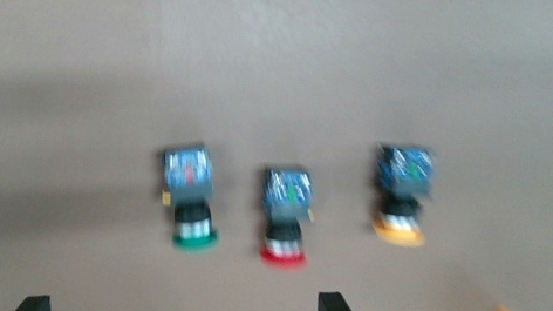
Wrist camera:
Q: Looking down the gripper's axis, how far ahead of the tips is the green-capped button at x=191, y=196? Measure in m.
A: 0.177 m
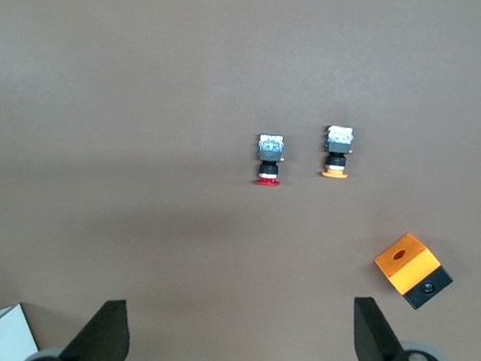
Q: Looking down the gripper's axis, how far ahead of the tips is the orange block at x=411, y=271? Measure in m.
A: 0.367 m
